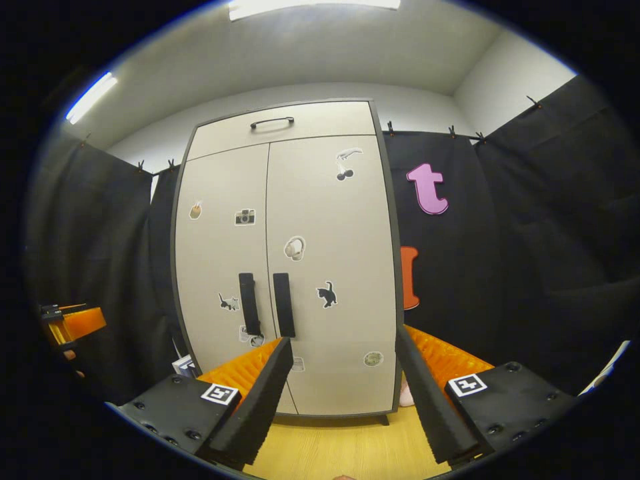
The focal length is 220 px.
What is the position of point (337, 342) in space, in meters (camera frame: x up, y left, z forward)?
(-0.240, -0.031, 0.396)

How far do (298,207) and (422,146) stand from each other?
103.7 centimetres

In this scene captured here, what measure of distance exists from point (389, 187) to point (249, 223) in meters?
0.312

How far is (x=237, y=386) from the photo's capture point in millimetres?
79

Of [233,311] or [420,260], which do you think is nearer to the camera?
[233,311]

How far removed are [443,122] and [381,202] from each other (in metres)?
1.865

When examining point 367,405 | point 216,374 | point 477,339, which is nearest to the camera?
point 216,374

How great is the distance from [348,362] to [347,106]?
725 millimetres

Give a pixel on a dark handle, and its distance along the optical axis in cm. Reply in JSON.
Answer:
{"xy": [272, 122], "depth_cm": 49.0}

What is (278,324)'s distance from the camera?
1.351ft

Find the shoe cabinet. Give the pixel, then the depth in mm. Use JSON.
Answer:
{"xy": [290, 267], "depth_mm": 424}

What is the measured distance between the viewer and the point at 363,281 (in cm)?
40.5

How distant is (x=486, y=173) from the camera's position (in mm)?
833

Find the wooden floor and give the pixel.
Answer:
(337, 447)

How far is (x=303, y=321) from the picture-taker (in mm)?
408

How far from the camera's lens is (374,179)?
431mm

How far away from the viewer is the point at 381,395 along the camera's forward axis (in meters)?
0.370

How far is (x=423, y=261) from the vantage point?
95.9 cm

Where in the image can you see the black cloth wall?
[543,253]

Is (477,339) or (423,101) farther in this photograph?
(423,101)

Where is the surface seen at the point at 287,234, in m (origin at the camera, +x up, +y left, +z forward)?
(0.013, 0.068, 0.434)
